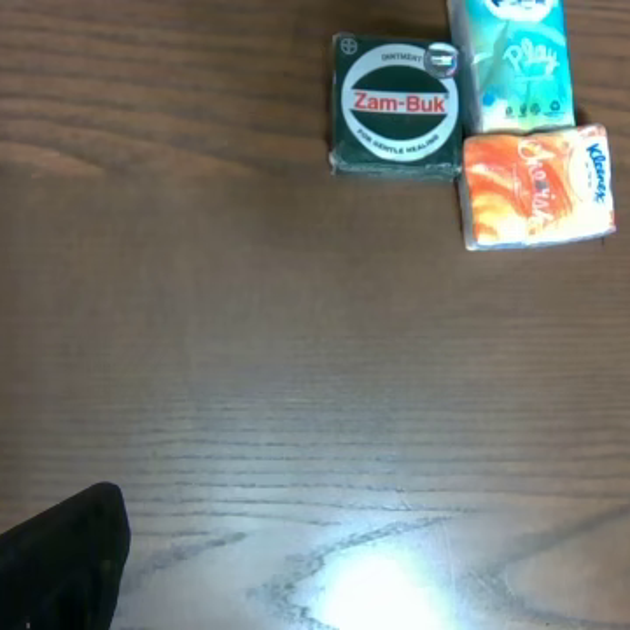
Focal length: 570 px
distance camera to the teal packet at [510, 32]: 267 mm.
L/R of the orange tissue packet at [538, 177] w.r.t. gripper: Right.
claw alignment to the teal packet at [510, 32]: Right 52 mm and up 75 mm.
